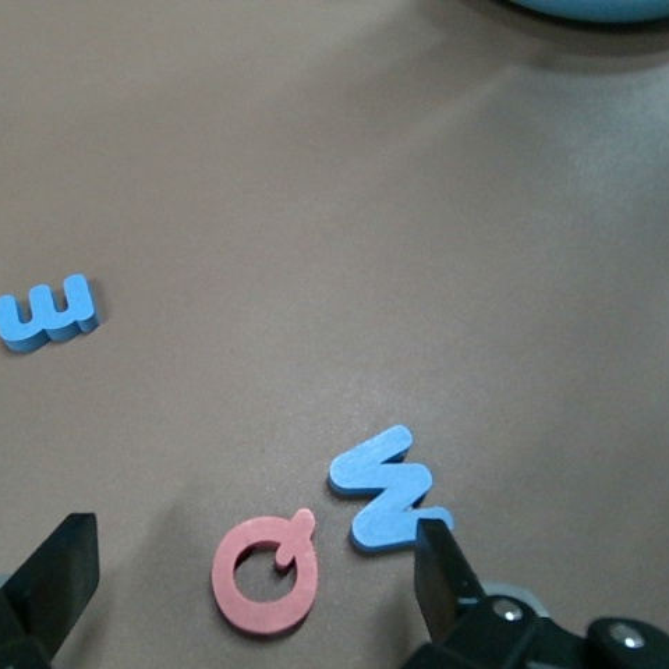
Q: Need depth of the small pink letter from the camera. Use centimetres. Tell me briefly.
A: Its depth is about 16.4cm.
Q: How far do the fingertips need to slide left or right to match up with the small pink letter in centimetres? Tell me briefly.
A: Best guess: 0.8cm to the right.
